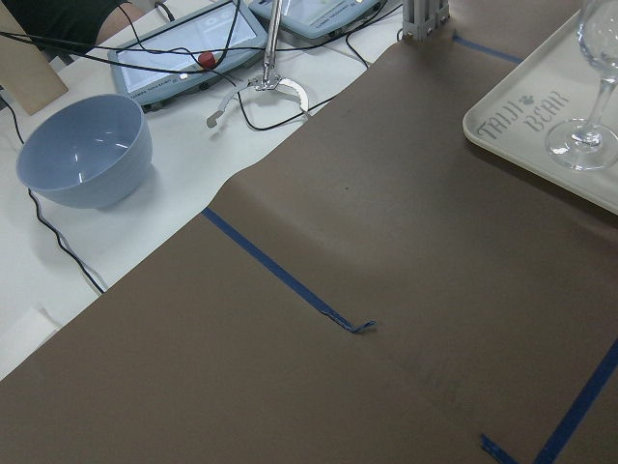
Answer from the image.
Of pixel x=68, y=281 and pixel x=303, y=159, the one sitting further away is pixel x=68, y=281.
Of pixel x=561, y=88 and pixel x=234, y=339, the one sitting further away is pixel x=561, y=88.
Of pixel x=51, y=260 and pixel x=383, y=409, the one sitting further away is pixel x=51, y=260.
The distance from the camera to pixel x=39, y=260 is 66.7cm.
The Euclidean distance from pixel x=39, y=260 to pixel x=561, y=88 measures 73.7cm.
